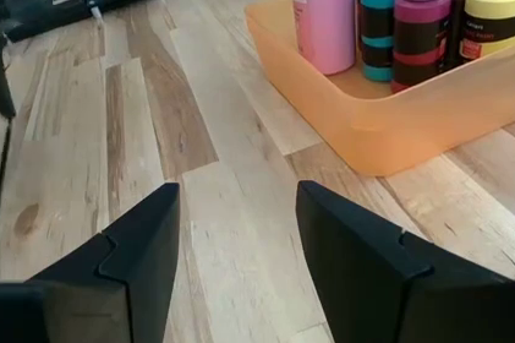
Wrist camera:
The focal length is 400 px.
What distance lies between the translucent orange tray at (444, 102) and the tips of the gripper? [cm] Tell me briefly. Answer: About 16.6 centimeters.
